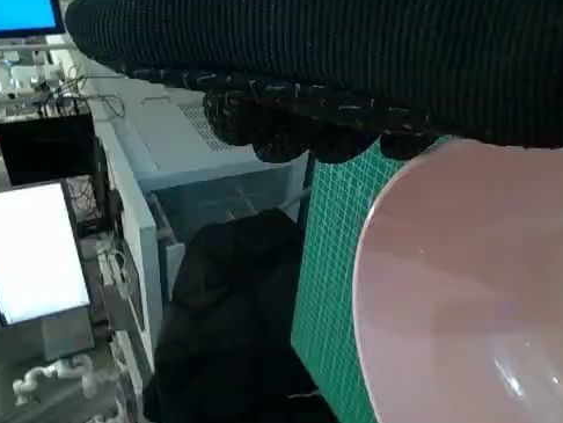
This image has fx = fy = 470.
Operator: Where in the image can you see the bowl? It may not be in the frame, in which case answer "not visible".
Robot: 489,314
